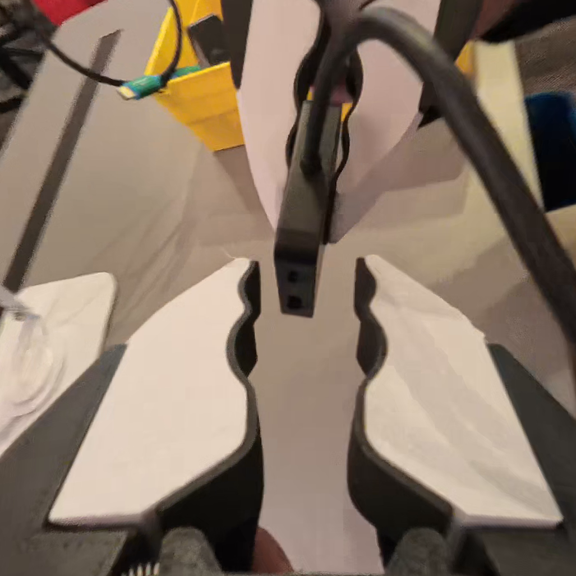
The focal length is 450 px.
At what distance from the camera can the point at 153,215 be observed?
0.522 meters

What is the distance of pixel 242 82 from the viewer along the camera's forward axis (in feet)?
0.557

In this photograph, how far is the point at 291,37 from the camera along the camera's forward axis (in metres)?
0.165

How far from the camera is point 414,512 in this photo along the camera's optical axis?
0.064 m

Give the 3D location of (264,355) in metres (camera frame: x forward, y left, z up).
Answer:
(0.374, 0.018, -0.057)

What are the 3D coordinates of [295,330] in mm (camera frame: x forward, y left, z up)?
(371, -8, -35)

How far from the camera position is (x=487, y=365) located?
85 mm

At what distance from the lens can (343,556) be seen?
28.1cm

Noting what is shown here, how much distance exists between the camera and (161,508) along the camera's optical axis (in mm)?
63

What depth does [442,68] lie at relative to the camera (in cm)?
6.7

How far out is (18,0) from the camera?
11.547ft
